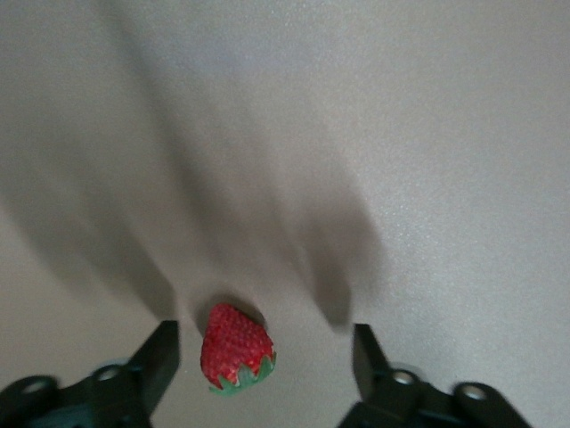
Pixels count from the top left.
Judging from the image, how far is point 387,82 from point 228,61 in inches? approx. 2.4 inches
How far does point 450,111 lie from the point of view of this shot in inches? approx. 5.2 inches
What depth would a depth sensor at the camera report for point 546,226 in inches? approx. 5.6 inches
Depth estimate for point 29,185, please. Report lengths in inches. approx. 5.7 inches
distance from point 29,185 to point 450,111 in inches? approx. 6.8 inches
